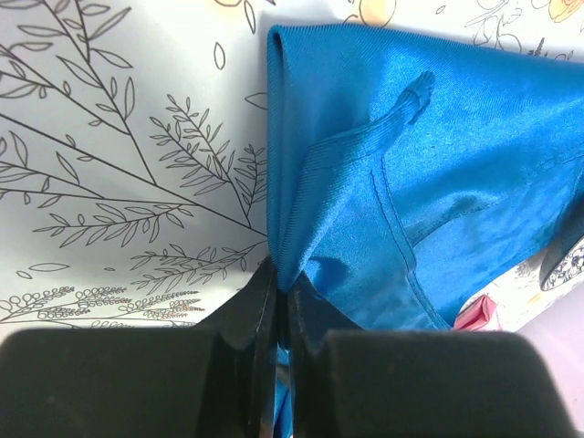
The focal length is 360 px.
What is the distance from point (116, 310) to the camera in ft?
0.41

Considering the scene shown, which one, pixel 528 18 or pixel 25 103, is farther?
pixel 528 18

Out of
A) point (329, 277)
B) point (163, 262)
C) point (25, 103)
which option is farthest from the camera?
point (329, 277)

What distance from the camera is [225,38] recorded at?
0.267 feet

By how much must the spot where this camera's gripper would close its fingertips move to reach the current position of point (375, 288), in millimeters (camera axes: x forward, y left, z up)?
(41, -49, -17)

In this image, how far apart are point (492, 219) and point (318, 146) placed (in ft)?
0.55

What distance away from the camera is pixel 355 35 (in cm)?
9.3

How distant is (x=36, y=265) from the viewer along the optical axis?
9.8 cm

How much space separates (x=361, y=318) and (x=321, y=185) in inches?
4.80

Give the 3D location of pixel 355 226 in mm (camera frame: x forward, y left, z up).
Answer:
(146, -29, -2)

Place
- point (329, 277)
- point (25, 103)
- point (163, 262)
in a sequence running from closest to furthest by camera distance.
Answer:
point (25, 103)
point (163, 262)
point (329, 277)

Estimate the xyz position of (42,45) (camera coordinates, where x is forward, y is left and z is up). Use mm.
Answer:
(67, 46, 33)

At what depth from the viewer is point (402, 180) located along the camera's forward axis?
14.0 centimetres

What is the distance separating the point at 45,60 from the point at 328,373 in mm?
77

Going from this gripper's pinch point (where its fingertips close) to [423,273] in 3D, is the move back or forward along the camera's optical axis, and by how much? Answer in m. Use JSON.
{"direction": "forward", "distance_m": 0.068}

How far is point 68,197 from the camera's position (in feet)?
0.29

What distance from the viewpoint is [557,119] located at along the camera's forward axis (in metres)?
0.16

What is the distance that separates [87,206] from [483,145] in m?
0.15

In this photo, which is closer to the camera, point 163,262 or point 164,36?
point 164,36

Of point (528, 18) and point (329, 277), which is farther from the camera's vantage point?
point (329, 277)

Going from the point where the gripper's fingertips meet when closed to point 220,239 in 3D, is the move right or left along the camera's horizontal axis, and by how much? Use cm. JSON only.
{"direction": "left", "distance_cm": 2.1}

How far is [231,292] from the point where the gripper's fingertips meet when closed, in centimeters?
2.4

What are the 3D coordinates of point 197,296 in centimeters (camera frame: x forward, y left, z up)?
(14.2, 3.5, -2.9)

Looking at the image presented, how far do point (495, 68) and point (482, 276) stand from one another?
0.22 meters

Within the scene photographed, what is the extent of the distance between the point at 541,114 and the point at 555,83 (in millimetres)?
13

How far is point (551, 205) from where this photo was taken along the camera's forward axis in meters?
0.25

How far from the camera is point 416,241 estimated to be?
0.18m
